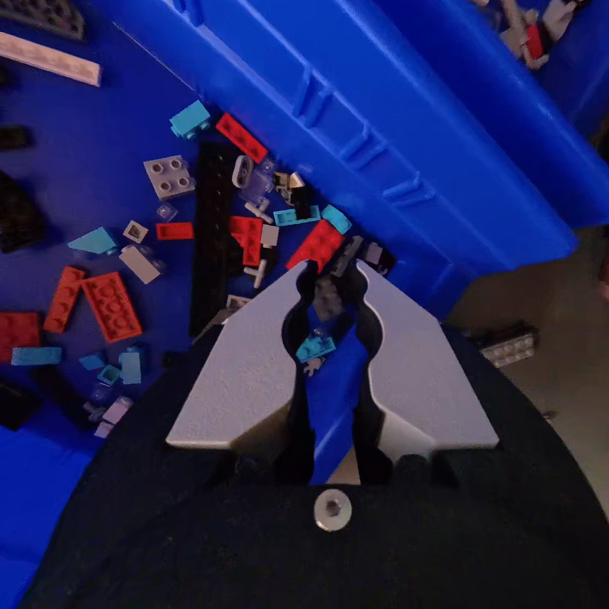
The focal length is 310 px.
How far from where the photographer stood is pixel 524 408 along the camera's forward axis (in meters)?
0.067

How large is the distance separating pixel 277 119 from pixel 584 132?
14.4 centimetres

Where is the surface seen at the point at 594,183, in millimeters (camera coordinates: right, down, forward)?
(89, -37, 87)

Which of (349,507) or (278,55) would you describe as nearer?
(349,507)

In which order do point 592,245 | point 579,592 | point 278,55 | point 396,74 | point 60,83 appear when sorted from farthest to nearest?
point 592,245 → point 60,83 → point 278,55 → point 396,74 → point 579,592

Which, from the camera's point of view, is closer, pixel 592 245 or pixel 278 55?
pixel 278 55

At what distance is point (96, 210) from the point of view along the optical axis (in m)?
0.155

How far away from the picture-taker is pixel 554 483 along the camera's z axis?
0.177 feet

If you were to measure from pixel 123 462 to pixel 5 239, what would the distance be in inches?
5.21

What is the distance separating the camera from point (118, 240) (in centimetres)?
15.8

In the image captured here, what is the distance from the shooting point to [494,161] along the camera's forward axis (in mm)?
78

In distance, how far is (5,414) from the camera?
161 millimetres

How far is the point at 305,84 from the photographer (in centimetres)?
9.5

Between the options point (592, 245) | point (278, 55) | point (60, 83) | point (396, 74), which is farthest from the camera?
point (592, 245)

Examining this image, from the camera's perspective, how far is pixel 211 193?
0.515 feet

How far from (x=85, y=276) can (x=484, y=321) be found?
0.764 feet

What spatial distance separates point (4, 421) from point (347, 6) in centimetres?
21.2

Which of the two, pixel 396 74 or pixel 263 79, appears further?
pixel 263 79

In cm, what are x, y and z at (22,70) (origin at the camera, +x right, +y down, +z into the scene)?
(-11.7, -9.9, 14.2)

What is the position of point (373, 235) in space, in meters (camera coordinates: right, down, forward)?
(0.039, -0.038, 0.169)

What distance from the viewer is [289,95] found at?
0.109 metres

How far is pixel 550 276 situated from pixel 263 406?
0.232 meters
